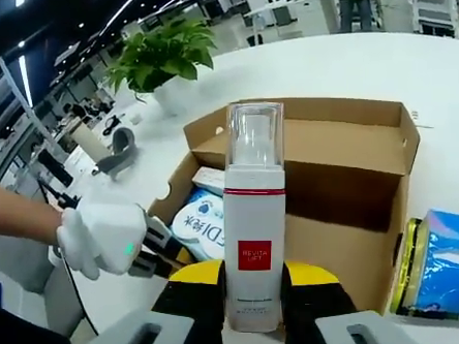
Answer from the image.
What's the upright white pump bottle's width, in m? 0.026
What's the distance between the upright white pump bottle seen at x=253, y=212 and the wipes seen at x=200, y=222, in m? 0.188
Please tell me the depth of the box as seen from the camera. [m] 0.251
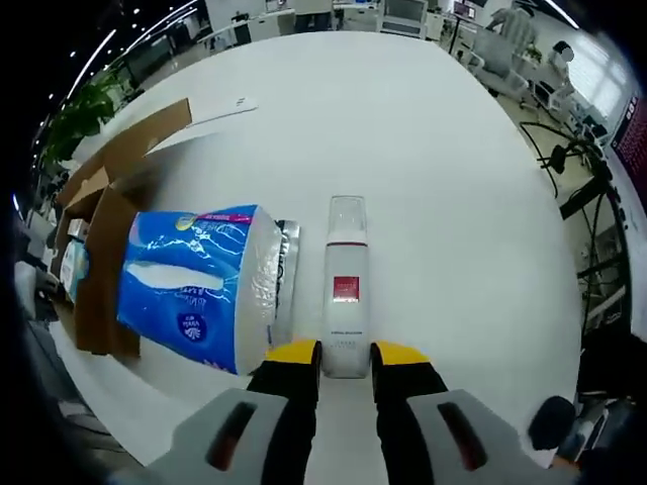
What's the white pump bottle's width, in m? 0.026
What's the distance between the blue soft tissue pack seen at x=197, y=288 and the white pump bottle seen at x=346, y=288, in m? 0.085
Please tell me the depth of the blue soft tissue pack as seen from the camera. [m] 0.092
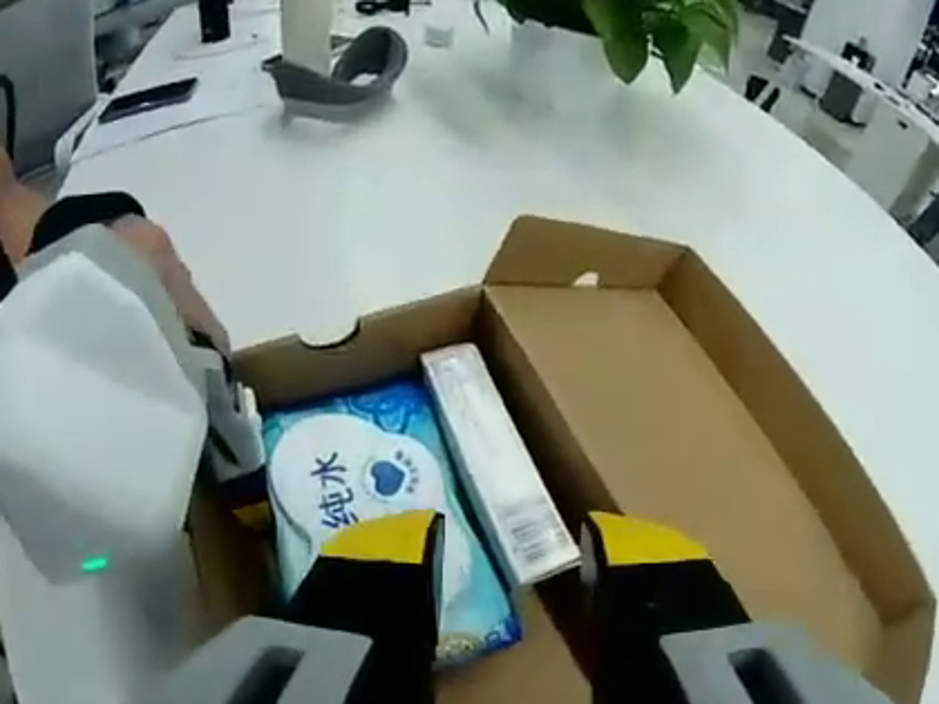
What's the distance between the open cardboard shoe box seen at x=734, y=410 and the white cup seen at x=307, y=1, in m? 0.605
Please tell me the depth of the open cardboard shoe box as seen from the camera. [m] 0.255
